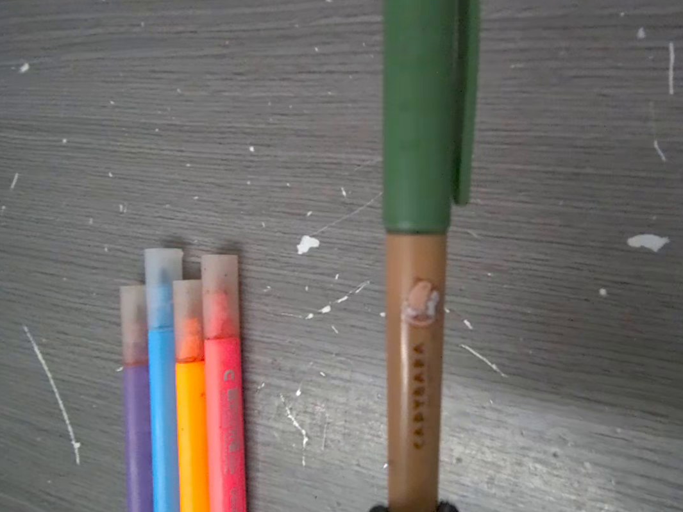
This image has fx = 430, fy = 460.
Prompt: Relative to the brown pen located at (413, 391), how far back does the surface at (170, 506) sit? Measure in cm.
Response: 13.6 cm

Prompt: Of the surface at (183, 478) and the surface at (589, 193), which lies nearer to the camera?
Response: the surface at (589, 193)

Prompt: The surface at (317, 7) and the surface at (604, 123): which one is nearer to the camera?
Response: the surface at (604, 123)

Prompt: What's the camera depth reading for the surface at (76, 53)? Measure in cm.
Response: 26.2 cm

Prompt: Camera distance of the surface at (321, 284)? Measure in cm.
Response: 19.5 cm

